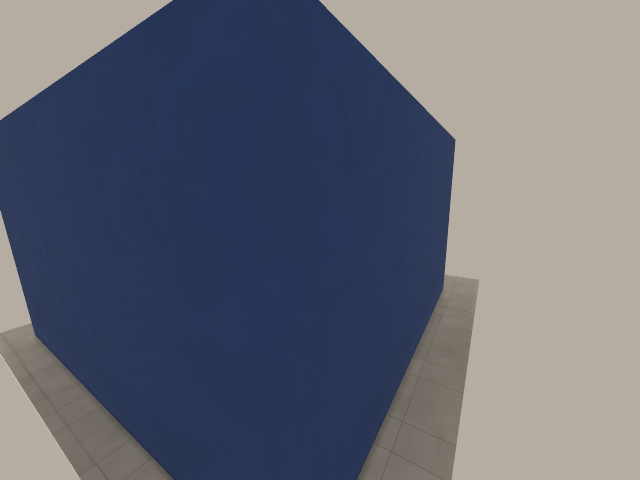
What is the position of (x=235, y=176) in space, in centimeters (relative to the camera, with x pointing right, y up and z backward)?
(-29.4, 22.1, -92.3)

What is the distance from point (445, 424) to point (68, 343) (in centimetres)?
366.0

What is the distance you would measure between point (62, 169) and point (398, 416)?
3.187 metres

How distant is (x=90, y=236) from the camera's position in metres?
1.787

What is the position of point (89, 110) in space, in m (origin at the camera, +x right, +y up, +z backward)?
(-1.245, 0.700, -1.433)

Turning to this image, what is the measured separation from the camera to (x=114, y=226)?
1.547 meters

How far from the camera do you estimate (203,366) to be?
1299 mm

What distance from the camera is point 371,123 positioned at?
142.7cm

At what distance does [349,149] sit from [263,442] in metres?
1.356

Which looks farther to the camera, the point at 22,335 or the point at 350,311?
the point at 22,335

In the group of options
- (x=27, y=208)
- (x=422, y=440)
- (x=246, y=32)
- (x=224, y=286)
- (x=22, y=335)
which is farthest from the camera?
(x=22, y=335)

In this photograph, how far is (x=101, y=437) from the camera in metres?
2.137

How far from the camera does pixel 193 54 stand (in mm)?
919

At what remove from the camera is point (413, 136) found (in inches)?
85.04

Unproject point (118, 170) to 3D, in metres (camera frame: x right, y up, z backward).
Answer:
(-1.052, 0.363, -1.385)

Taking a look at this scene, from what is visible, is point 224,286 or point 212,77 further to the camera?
point 224,286

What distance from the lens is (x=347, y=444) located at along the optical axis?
5.198 ft

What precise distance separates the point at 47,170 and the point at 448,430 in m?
3.718

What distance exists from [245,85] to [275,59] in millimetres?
119

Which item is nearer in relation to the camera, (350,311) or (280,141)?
(280,141)

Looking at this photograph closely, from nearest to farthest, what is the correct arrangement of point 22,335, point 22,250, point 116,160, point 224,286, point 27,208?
1. point 224,286
2. point 116,160
3. point 27,208
4. point 22,250
5. point 22,335

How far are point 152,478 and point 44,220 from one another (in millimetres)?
2253

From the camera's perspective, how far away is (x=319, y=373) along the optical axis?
3.960 ft
